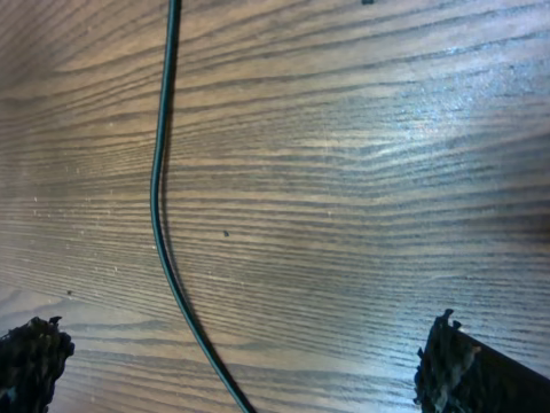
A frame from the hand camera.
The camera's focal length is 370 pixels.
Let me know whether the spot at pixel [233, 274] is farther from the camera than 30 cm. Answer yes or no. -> no
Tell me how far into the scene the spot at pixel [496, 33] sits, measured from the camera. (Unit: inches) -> I'd estimate 4.7 in.
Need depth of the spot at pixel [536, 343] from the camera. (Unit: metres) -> 0.130 m.
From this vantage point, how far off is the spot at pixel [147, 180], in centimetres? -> It's 20.6 cm away.
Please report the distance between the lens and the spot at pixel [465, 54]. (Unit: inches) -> It's 4.9 in away.
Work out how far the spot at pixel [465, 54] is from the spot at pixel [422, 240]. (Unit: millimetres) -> 64 mm or so.
